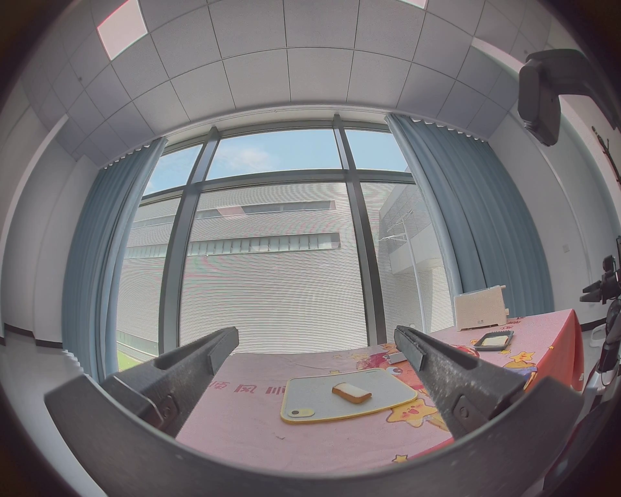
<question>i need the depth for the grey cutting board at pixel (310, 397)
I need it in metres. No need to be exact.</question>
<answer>0.3 m.</answer>
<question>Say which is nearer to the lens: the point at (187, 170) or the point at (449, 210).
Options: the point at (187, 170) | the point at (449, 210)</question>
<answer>the point at (449, 210)</answer>
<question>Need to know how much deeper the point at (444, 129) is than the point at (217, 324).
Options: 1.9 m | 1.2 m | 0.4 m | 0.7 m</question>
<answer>0.4 m</answer>
